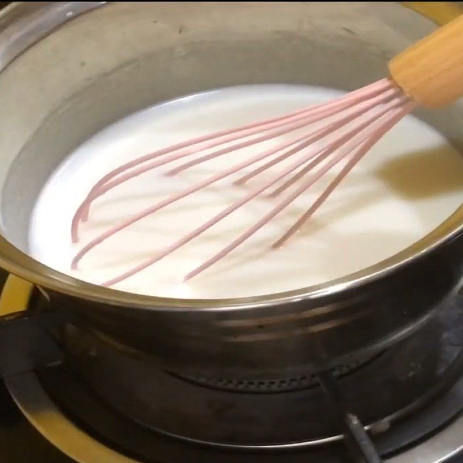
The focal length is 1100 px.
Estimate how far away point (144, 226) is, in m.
0.499
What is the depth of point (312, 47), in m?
0.550
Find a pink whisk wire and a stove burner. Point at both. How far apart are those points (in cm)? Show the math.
Pink whisk wire: pixel (272, 128), depth ≈ 44.5 cm
Stove burner: pixel (269, 382), depth ≈ 42.2 cm
Difference across the image ≈ 10.0 cm
Depth difference = 44.5 - 42.2 = 2.3 cm
Total distance = √(difference across the image² + depth difference²) = √(10.0² + 2.3²) = 10.3 cm
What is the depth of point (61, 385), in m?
0.427
